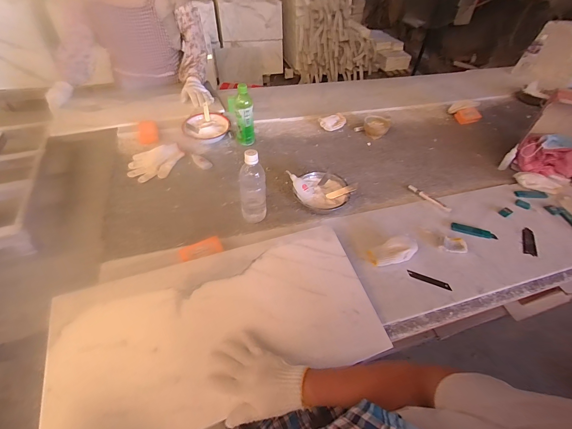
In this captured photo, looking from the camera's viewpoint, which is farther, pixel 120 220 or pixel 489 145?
pixel 489 145

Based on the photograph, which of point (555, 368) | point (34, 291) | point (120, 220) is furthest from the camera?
point (34, 291)

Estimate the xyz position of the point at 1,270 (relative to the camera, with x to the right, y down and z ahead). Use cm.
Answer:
(-156.8, 30.6, 151.1)

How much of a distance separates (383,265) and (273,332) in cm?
30.4

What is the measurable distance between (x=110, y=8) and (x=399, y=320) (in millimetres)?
1340

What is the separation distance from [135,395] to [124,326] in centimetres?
12.3

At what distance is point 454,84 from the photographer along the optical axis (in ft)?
4.258

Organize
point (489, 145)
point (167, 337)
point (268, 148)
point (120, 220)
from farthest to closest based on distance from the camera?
point (489, 145) → point (268, 148) → point (120, 220) → point (167, 337)

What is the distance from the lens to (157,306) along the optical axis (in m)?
0.549

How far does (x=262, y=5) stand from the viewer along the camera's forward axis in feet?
7.650

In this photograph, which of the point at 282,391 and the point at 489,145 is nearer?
the point at 282,391

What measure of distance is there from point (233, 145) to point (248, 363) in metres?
0.713

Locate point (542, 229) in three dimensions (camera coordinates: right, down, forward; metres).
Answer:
(0.736, 0.042, 0.785)

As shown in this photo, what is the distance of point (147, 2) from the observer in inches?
38.02

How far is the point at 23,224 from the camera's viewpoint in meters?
1.560

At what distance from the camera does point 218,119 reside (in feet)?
3.218

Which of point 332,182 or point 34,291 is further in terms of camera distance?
point 34,291

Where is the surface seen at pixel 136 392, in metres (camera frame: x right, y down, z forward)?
(-0.259, 0.307, 0.473)

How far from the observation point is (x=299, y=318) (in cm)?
56.0

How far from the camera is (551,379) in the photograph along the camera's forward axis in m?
1.208

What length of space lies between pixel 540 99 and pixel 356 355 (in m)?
1.593

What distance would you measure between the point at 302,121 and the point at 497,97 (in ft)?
3.317

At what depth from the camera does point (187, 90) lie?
3.645 feet
